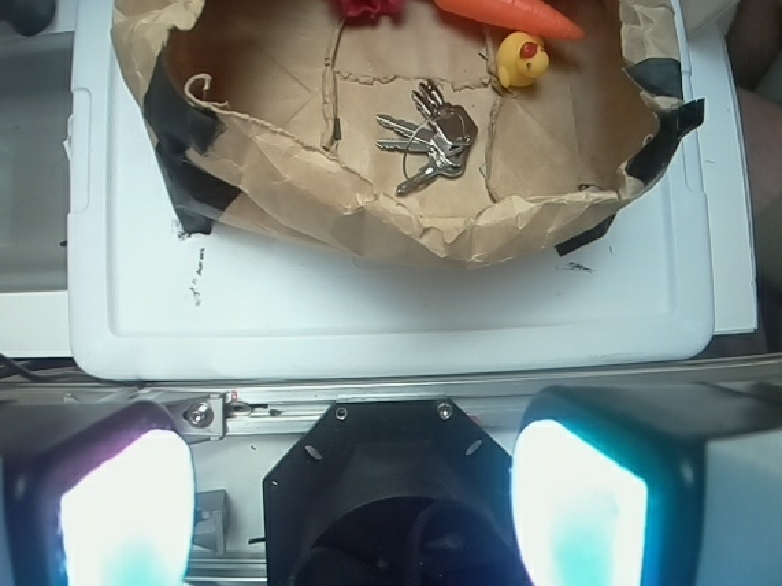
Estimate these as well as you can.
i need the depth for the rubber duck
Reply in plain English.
Around 10.2 in.

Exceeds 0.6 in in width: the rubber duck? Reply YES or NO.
YES

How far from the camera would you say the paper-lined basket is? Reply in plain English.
Depth: 6.5 in.

